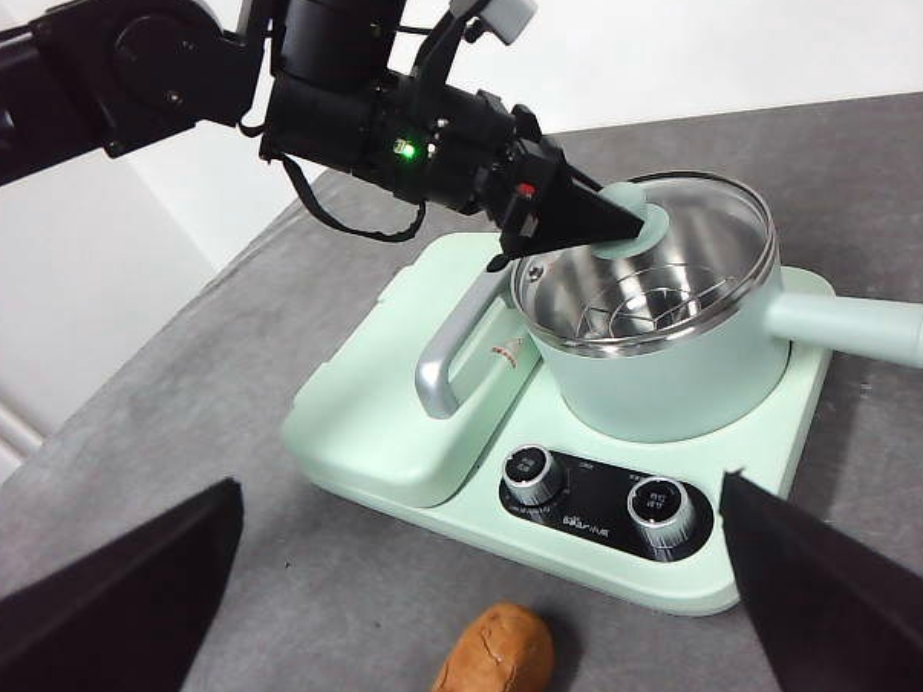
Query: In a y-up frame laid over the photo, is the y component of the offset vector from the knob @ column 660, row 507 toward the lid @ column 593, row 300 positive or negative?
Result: positive
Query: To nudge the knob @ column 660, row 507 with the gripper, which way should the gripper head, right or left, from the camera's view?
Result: right
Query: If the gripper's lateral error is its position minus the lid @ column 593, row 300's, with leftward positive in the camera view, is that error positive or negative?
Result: positive
